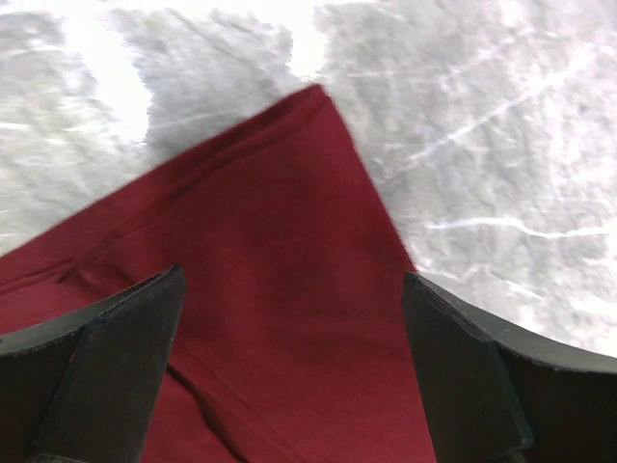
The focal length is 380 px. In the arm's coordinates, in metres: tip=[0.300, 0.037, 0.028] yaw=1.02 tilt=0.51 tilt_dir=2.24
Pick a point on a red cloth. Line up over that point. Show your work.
Red cloth: at (292, 368)
Spot straight below the gripper: (286, 259)
Gap right in the image ≈ 0.001 m
Gap up in the image ≈ -0.061 m
Image right, in the arm's axes = (cos(yaw), sin(yaw)) = (cos(1.02), sin(1.02)) = (0.523, 0.852)
Image up, in the arm's axes = (-sin(yaw), cos(yaw)) = (-0.852, 0.523)
Move = gap right × image right + gap up × image up = 0.001 × (0.523, 0.852) + (-0.061) × (-0.852, 0.523) = (0.052, -0.031) m
New position = tip + move = (0.300, 0.037) + (0.052, -0.031) = (0.352, 0.006) m
Distance to move = √(0.052² + (-0.031)²) = 0.061 m
Already lined up (within 0.02 m)? 0.061 ≥ 0.02, so no
